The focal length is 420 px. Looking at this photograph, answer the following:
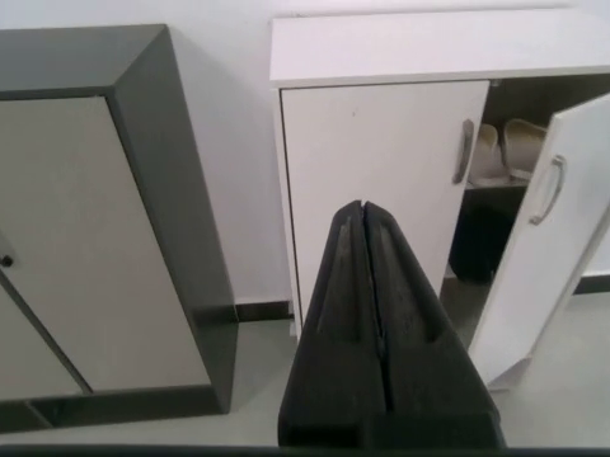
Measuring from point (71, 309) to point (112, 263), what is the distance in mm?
149

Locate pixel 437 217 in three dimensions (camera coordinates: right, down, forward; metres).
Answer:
(0.223, -0.018, 0.681)

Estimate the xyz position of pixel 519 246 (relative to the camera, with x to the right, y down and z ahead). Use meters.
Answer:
(0.327, 0.028, 0.611)

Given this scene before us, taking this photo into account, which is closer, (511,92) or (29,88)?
(29,88)

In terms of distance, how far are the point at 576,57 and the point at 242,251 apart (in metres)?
0.808

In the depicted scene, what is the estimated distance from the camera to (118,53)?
0.609m

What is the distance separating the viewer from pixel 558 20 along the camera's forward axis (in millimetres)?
680

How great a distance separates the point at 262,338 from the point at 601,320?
100.0 cm

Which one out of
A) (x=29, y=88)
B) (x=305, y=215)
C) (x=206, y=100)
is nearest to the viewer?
(x=29, y=88)

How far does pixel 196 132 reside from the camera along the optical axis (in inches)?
33.96

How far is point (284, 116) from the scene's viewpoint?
557 mm

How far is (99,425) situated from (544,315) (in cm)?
106.1

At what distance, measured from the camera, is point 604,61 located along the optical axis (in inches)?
21.32

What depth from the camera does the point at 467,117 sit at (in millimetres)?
563

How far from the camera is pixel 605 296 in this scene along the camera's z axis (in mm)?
1216

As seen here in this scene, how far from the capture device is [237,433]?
0.997 meters

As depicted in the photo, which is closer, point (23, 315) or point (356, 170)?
point (356, 170)

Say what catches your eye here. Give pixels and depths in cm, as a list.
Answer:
- cabinet (458, 45): 60.1 cm
